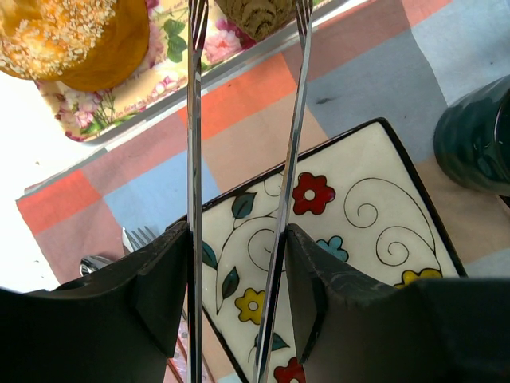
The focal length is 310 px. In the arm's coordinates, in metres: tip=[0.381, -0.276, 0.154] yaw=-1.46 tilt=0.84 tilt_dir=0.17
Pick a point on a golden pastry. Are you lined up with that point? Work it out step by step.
Golden pastry: pixel (76, 40)
Spot straight below the gripper: (253, 207)
Gap right in the picture: about -0.116 m
Gap up in the picture: about 0.117 m
Picture right, in the arm's axes = (cos(yaw), sin(yaw)) = (cos(-1.46), sin(-1.46)) = (0.111, -0.994)
Picture up, in the arm's axes = (-sin(yaw), cos(yaw)) = (0.994, 0.111)
Move = gap right * picture right + gap up * picture up = -0.116 * (0.111, -0.994) + 0.117 * (0.994, 0.111) = (0.103, 0.128) m
Goal = tip + move = (0.381, -0.276) + (0.103, 0.128) = (0.484, -0.148) m
Distance to move = sqrt(0.103^2 + 0.128^2) = 0.164 m
Lined up (within 0.02 m)? 0.164 >= 0.02, so no
